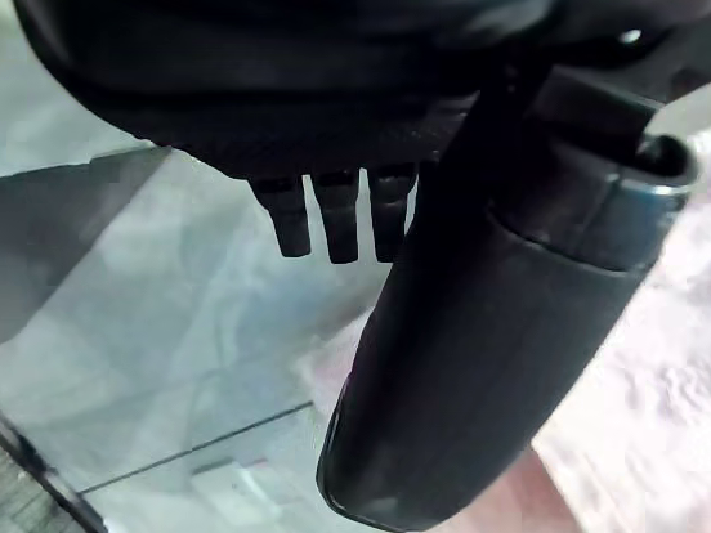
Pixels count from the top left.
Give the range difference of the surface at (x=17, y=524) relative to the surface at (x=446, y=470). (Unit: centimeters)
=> About 55.1 cm
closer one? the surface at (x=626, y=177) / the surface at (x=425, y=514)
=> The surface at (x=626, y=177)
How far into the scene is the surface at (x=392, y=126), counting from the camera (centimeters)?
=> About 6.7 cm
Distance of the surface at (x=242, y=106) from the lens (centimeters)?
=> About 6.1 cm
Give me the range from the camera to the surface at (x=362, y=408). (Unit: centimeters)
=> About 7.1 cm
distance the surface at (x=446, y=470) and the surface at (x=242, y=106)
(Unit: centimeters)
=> About 7.1 cm
